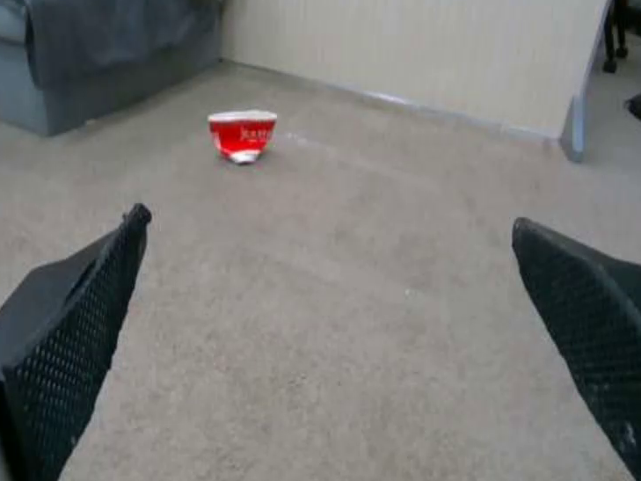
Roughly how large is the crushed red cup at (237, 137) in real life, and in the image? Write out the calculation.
Real size ≈ 14.1 cm
Endpoints: (211, 137), (272, 137)
Apparent size = 272 - 211 = 61 px
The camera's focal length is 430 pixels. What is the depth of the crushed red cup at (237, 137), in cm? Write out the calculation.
Depth = focal length × real size / apparent size = 430 × 14.1 / 61 = 99.4 cm
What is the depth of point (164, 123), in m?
1.156
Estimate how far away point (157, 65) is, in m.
1.295
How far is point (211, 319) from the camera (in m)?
0.617
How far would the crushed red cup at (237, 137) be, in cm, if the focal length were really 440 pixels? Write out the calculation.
Depth = focal length × real size / apparent size = 440 × 14.1 / 61 = 101.7 cm
